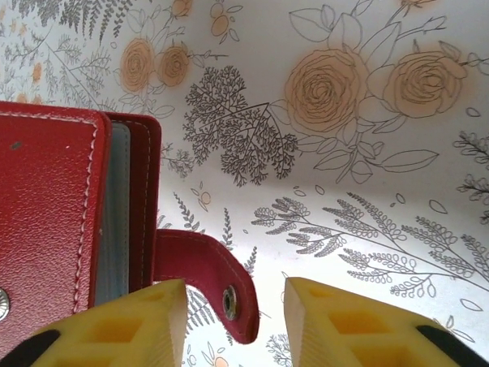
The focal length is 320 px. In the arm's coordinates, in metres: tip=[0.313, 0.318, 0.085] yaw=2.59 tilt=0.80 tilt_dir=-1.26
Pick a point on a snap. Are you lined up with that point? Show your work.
Snap: at (229, 303)
Spot straight below the gripper: (235, 292)
Gap right in the picture ≈ -0.003 m
Gap up in the picture ≈ -0.004 m
Picture right, in the arm's axes = (cos(yaw), sin(yaw)) = (cos(2.59), sin(2.59)) = (-0.852, 0.524)
Picture up, in the arm's axes = (-sin(yaw), cos(yaw)) = (-0.524, -0.852)
Move = gap right * picture right + gap up * picture up = -0.003 * (-0.852, 0.524) + (-0.004) * (-0.524, -0.852) = (0.005, 0.002) m
New position = tip + move = (0.313, 0.318) + (0.005, 0.002) = (0.318, 0.320) m
Length of the move = sqrt(0.005^2 + 0.002^2) = 0.005 m
Lined up (within 0.02 m)? 0.005 < 0.02, so yes
